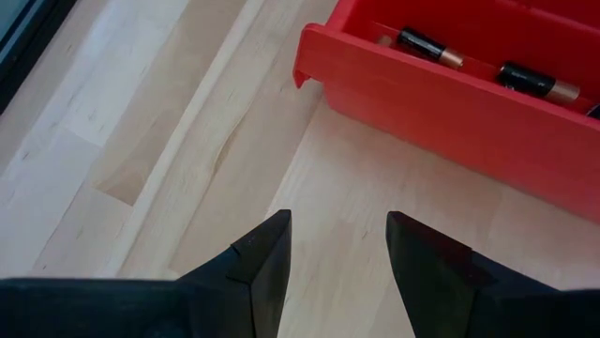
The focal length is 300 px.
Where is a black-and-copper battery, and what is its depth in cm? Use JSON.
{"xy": [411, 38], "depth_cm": 21.7}
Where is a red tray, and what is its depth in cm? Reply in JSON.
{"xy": [526, 140], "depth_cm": 13.3}
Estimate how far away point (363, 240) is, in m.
0.205
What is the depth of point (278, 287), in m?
0.093
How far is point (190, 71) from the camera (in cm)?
24.3
